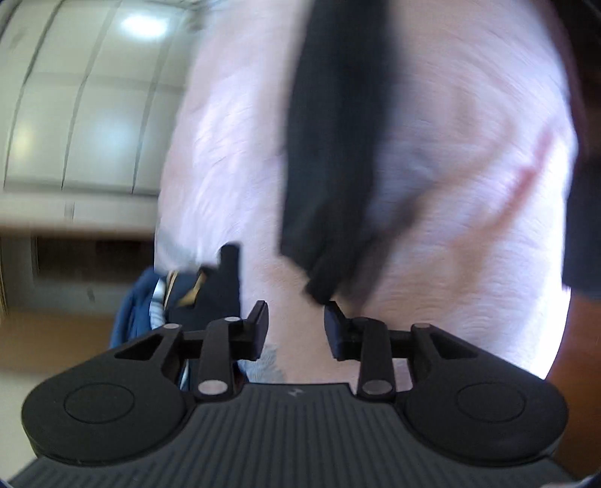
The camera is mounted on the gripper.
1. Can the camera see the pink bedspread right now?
yes
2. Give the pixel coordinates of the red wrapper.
no red wrapper in this image
